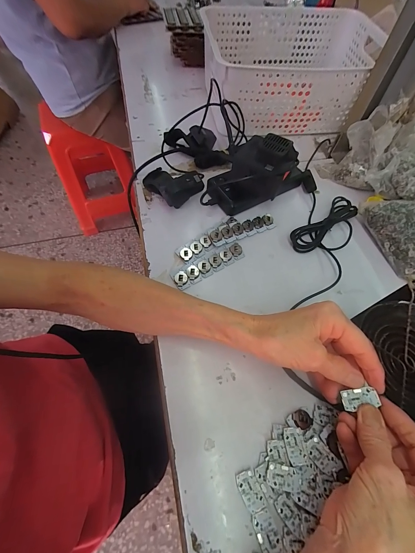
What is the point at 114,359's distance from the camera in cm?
47.9

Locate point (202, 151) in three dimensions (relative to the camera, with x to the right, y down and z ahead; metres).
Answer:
(-0.009, -0.222, 0.439)

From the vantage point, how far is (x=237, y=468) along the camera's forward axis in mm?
230

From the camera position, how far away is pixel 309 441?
236 mm

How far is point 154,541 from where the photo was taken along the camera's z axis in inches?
30.42

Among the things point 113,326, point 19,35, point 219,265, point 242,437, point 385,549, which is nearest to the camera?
point 385,549

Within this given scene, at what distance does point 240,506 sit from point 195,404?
3.54 inches

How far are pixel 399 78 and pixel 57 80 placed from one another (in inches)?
37.93

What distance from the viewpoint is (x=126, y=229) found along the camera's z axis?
4.567ft

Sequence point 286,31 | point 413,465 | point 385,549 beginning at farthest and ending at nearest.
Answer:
point 286,31 → point 413,465 → point 385,549

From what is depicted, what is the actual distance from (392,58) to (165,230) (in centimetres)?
42.5

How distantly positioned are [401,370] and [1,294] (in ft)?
1.241

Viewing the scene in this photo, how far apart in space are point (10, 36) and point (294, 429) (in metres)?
1.228

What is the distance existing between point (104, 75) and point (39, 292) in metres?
0.951

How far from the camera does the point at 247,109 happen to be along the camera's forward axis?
458 millimetres

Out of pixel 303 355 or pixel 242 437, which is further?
pixel 242 437

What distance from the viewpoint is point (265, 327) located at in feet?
0.747

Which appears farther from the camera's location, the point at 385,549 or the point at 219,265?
the point at 219,265

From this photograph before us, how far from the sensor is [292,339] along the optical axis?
0.698 ft

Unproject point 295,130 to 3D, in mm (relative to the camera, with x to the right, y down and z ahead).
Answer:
(182, -302, 513)

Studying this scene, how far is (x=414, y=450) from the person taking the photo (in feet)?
0.626

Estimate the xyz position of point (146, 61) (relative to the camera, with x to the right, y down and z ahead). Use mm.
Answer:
(-168, -589, 679)

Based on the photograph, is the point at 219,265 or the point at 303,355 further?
the point at 219,265
